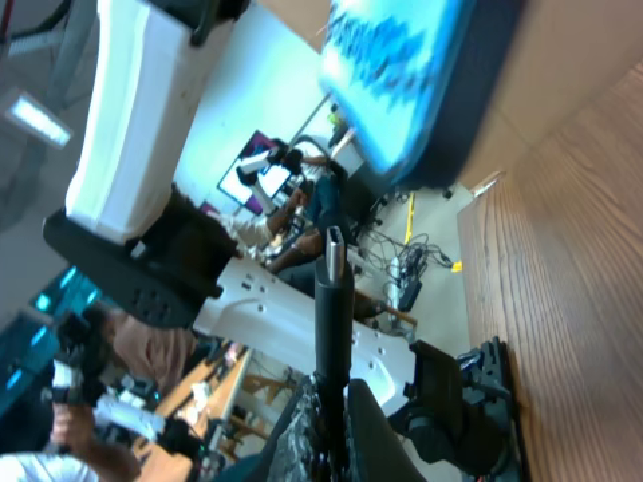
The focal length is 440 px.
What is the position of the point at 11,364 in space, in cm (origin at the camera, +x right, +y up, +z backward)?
(-262.9, -105.4, -380.3)

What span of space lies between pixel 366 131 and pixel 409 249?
303.0cm

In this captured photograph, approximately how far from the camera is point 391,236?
344.3 centimetres

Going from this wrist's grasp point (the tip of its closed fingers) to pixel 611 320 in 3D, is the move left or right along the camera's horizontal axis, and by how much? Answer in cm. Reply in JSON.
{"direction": "right", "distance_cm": 31.5}

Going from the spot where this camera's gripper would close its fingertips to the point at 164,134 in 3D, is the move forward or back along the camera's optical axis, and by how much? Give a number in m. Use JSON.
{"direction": "forward", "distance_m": 0.204}

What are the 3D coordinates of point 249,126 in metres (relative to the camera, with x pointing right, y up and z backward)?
(-0.594, 0.959, -3.668)

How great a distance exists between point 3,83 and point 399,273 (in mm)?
3224

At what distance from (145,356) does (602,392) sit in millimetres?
2466

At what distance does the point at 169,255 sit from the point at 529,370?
432mm

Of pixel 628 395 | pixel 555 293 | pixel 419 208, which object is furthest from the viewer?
pixel 419 208

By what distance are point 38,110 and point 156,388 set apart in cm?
223.8

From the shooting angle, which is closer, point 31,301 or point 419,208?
point 419,208

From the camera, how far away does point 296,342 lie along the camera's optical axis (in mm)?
388

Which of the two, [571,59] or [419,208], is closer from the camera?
[571,59]

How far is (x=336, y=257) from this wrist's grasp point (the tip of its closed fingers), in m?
0.032

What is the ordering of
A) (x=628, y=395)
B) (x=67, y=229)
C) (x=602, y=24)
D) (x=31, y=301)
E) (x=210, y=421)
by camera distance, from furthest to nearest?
(x=31, y=301)
(x=210, y=421)
(x=602, y=24)
(x=628, y=395)
(x=67, y=229)

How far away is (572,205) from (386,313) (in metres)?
1.967

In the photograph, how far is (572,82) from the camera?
0.735 metres

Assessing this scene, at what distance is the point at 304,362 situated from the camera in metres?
0.396

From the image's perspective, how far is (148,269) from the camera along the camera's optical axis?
361 millimetres

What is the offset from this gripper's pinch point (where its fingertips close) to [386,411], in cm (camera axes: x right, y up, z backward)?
(5.6, -12.3, -30.3)

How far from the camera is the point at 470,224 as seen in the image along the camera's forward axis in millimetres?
851

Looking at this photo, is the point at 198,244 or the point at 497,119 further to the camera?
the point at 497,119

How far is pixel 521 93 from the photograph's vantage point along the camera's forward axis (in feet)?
2.517

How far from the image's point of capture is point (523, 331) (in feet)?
1.842

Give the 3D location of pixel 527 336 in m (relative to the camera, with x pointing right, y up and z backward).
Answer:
(0.268, -0.125, -0.550)

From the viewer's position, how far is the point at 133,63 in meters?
0.264
